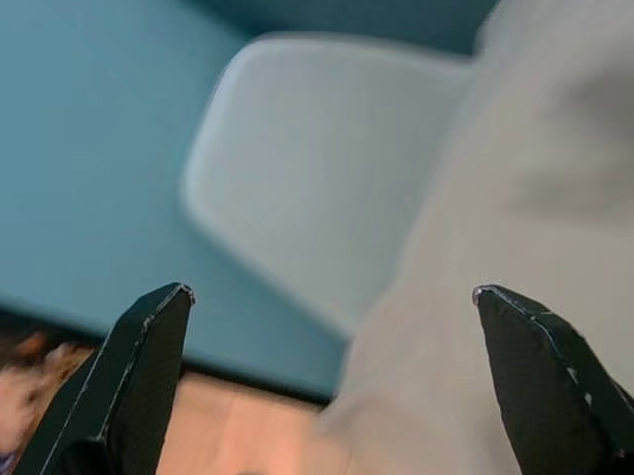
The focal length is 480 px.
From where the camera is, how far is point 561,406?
0.079 meters

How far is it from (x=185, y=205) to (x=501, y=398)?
0.536 m

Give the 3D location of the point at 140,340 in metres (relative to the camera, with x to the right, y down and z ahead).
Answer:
(-0.030, 0.018, 0.082)

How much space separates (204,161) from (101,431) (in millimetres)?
554

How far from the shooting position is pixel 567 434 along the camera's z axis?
7.8 cm

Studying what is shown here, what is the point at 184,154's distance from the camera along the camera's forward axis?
60.1 centimetres

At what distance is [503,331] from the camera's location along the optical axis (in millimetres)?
103

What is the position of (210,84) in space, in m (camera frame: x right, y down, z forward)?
(-0.138, -0.197, 0.619)

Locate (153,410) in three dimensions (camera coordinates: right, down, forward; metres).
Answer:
(-0.029, 0.030, 0.084)

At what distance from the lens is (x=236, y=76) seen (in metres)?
0.598

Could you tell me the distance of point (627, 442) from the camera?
2.66 inches

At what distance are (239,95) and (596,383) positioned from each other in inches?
22.67

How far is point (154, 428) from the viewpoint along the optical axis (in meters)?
0.084

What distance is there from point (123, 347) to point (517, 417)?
7.4 centimetres

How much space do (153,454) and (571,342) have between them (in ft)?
0.245

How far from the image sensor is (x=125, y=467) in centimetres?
7.2

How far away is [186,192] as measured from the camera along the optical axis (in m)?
0.593
